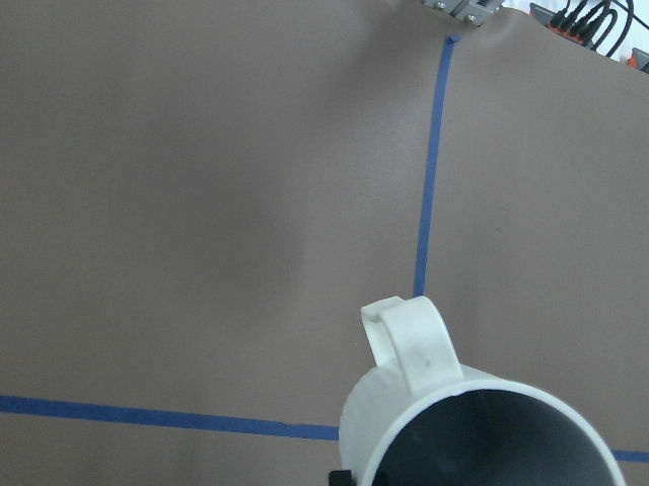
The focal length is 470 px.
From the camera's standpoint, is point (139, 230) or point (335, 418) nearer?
point (139, 230)

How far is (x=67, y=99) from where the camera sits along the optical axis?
321mm

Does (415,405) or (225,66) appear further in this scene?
(225,66)

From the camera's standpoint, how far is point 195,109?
1.142ft

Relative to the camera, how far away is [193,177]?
342 millimetres

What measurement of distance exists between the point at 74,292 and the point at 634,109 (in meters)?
0.556

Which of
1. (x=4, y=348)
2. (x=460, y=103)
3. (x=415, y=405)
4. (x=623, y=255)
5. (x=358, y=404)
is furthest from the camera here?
(x=623, y=255)

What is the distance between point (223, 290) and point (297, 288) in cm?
5.5

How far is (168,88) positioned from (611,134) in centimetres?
43.2

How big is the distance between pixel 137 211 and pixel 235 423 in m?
0.164

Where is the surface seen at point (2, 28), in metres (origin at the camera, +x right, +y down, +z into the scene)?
(-0.215, -0.145, 0.312)

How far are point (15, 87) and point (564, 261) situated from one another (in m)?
0.466

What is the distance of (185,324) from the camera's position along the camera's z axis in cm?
32.8

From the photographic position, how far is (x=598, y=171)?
0.471 meters

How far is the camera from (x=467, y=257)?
0.409 metres

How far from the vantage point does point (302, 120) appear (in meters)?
0.374

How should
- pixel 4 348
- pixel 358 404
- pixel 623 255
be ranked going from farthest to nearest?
pixel 623 255 → pixel 4 348 → pixel 358 404

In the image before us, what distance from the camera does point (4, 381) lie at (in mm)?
290

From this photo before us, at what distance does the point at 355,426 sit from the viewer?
175mm

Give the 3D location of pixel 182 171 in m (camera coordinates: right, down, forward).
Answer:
(-0.103, -0.054, 0.340)

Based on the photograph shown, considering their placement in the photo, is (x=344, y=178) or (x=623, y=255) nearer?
(x=344, y=178)

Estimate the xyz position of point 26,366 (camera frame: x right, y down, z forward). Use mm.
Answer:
(-187, 76, 295)

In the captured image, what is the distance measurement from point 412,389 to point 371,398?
2.3 centimetres
